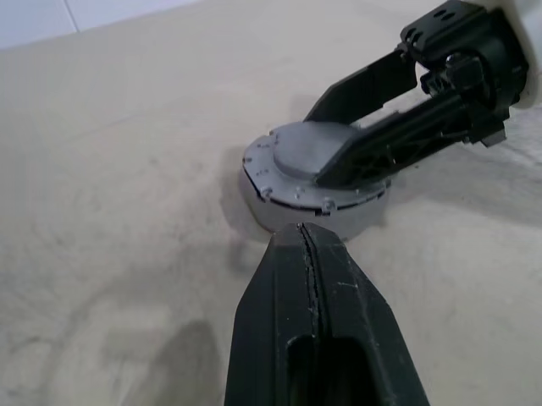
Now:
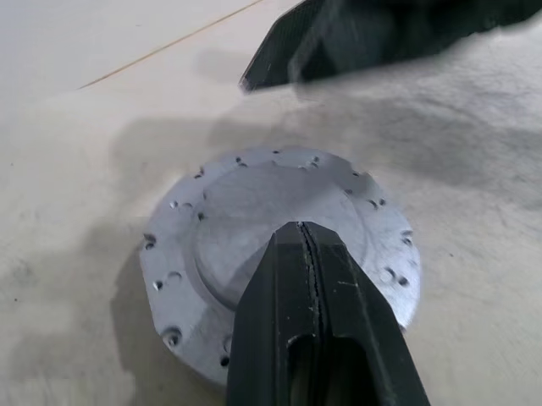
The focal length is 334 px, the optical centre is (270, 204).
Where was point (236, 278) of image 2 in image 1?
[319, 168]
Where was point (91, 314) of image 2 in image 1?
[232, 191]
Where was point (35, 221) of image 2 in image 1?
[206, 146]
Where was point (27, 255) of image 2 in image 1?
[201, 161]
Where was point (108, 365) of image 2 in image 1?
[238, 214]
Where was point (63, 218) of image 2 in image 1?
[221, 147]
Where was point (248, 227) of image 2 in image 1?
[331, 149]
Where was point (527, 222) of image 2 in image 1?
out of view
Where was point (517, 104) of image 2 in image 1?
out of view
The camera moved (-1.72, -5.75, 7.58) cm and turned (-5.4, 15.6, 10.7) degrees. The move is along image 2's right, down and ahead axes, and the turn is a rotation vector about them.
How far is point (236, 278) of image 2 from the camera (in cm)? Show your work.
In image 1: (319, 168)
Lens distortion: small
With the camera's turn undone = (319, 168) rotated by (5.4, -15.6, -10.7) degrees = (217, 136)
Disparity in y = 136 - 278 = -142 px
Pixels from centre = 136 - 204 = -68 px
Depth = (focal length × move down - pixels from centre × move ahead) / disparity = (334 × (-5.75) - (-68) × 7.58) / (-142) = (-1920.5 - (-515.44)) / (-142) = -1405.06 / (-142) = 9.9 cm
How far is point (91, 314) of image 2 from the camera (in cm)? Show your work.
In image 1: (232, 191)
Lens distortion: small
With the camera's turn undone = (232, 191) rotated by (5.4, -15.6, -10.7) degrees = (129, 174)
Disparity in y = 174 - 314 = -140 px
Pixels from centre = 174 - 204 = -30 px
Depth = (focal length × move down - pixels from centre × move ahead) / disparity = (334 × (-5.75) - (-30) × 7.58) / (-140) = (-1920.5 - (-227.4)) / (-140) = -1693.1 / (-140) = 12.1 cm
